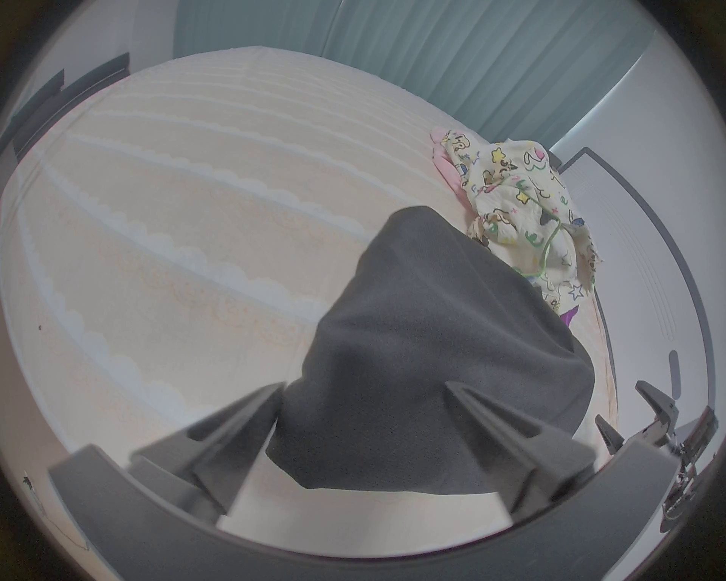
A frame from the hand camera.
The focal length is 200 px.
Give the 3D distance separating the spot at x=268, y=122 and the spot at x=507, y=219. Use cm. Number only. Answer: 29.3
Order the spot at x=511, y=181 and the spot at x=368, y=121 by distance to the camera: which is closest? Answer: spot at x=511, y=181
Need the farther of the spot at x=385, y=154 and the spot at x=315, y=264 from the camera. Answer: spot at x=385, y=154
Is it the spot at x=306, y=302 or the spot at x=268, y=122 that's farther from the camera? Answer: spot at x=268, y=122
